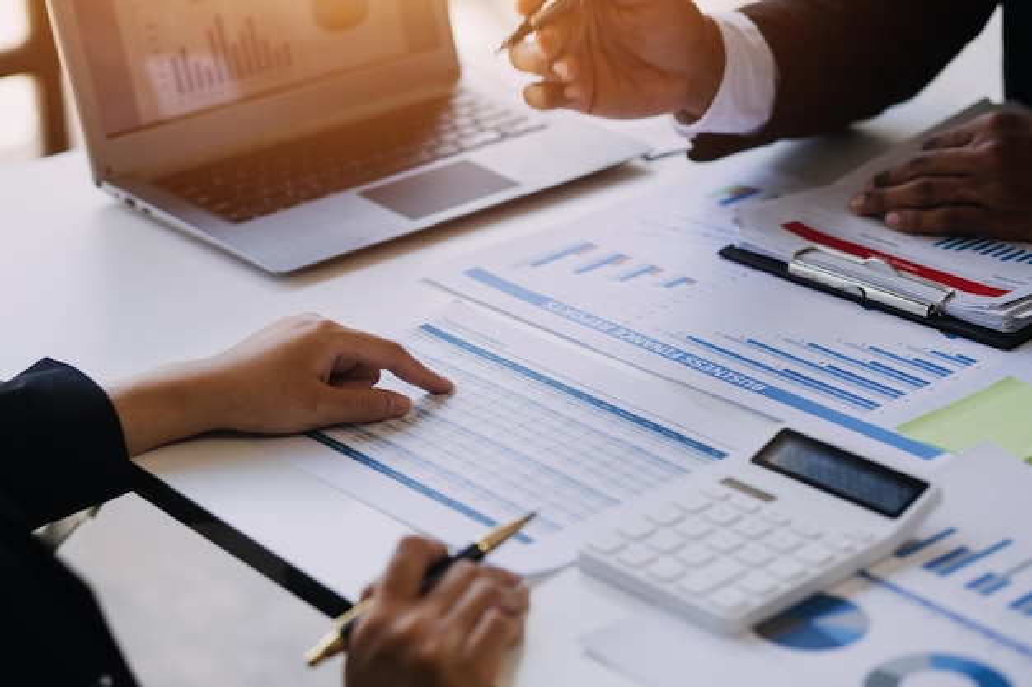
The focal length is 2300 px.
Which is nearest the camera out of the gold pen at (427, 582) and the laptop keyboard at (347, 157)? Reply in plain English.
Depth-wise, of the gold pen at (427, 582) and the laptop keyboard at (347, 157), the nearer is the gold pen.
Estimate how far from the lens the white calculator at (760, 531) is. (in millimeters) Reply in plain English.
The estimated depth of the white calculator at (760, 531) from the camera is 955 mm.
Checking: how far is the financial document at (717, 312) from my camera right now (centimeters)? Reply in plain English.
The camera is separated from the financial document at (717, 312) by 116.4 cm.
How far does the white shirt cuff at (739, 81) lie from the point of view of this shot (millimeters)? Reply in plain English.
From the viewpoint of this photo, the white shirt cuff at (739, 81) is 1314 mm away.
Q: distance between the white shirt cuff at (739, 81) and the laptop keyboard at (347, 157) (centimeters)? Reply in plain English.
The distance separating the white shirt cuff at (739, 81) and the laptop keyboard at (347, 157) is roughly 23.2 cm.
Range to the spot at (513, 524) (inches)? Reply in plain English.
The camera sees the spot at (513, 524) at a depth of 38.7 in.
